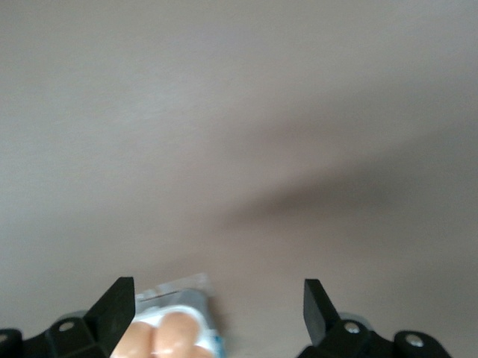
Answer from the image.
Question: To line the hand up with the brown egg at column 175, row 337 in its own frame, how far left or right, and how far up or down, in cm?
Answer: 5.0 cm to the left, 10.1 cm down

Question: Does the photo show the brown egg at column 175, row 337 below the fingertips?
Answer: yes

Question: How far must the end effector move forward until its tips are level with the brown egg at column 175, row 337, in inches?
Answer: 3.8 in

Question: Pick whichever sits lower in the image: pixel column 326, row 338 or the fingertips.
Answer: pixel column 326, row 338

